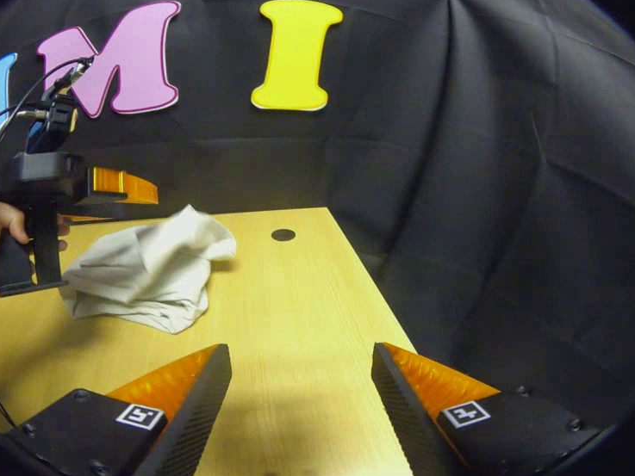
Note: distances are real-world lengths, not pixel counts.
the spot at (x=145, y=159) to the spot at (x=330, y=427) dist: 66 cm
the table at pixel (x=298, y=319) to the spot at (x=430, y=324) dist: 49 cm
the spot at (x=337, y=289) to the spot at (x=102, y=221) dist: 70 cm
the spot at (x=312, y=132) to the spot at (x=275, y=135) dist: 8 cm
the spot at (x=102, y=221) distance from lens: 63 cm
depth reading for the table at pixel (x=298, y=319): 40 cm
